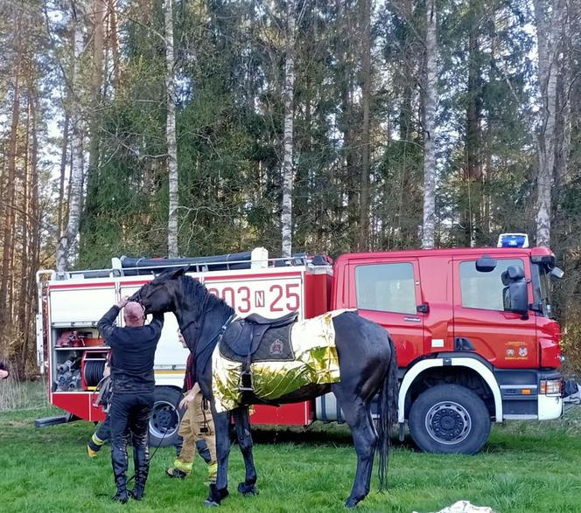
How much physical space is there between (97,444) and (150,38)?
13.2 m

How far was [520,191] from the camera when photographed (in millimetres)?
18438

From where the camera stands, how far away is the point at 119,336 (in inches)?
234

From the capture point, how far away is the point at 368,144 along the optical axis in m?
19.9

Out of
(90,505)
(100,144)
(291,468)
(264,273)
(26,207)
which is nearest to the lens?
(90,505)

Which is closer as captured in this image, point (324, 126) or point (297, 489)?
point (297, 489)

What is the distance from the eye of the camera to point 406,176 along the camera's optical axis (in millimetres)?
19406

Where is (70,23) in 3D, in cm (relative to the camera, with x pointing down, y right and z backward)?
(-659, -621, -1811)

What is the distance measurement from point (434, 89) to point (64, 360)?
10.5m

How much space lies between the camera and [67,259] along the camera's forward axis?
1717cm

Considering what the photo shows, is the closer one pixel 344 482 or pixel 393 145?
pixel 344 482

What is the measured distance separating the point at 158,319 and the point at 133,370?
2.23 feet

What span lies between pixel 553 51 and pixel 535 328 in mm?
10189

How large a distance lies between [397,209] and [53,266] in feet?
46.0

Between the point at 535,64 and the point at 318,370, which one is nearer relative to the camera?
the point at 318,370

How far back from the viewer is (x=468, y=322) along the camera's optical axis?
27.0 feet

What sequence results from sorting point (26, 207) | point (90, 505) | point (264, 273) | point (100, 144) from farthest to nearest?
1. point (26, 207)
2. point (100, 144)
3. point (264, 273)
4. point (90, 505)

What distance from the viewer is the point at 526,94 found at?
19562 mm

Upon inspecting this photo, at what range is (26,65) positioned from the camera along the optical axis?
20.8m

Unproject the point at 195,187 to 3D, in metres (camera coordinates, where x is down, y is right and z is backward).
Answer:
(-1.94, -2.66, -18.02)

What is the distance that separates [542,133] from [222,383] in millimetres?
12809

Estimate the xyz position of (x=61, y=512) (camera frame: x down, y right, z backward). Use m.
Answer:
(2.15, -1.92, -5.39)

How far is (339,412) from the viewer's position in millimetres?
8461
